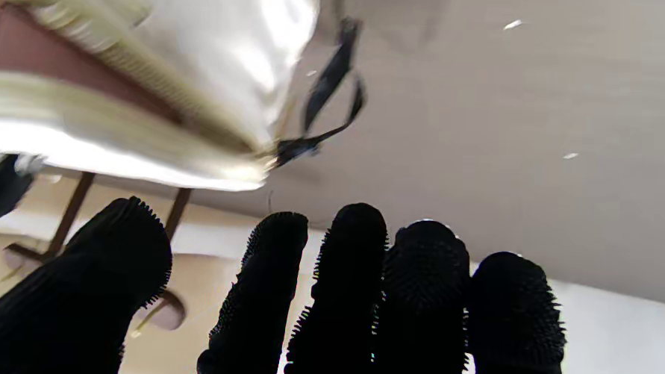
Query: Can you tell how far the point at (410,19) is from the camera? Tell me briefly.
Result: Roughly 0.229 metres from the viewpoint.
Query: Which one is closer to the lens, the point at (587,56) or the point at (307,204), in this image? Answer in a sentence.
Result: The point at (587,56) is nearer the lens.
Query: depth of the point at (306,10)
Answer in a sentence.
Result: It's 0.223 metres away.
Query: If you measured from the camera, would the point at (83,36) or the point at (506,228) be closer? Answer in a sentence.
Result: It's the point at (83,36).
Query: What's the camera depth reading for the point at (257,83)? Answer in a sentence.
Result: The depth is 0.197 metres.
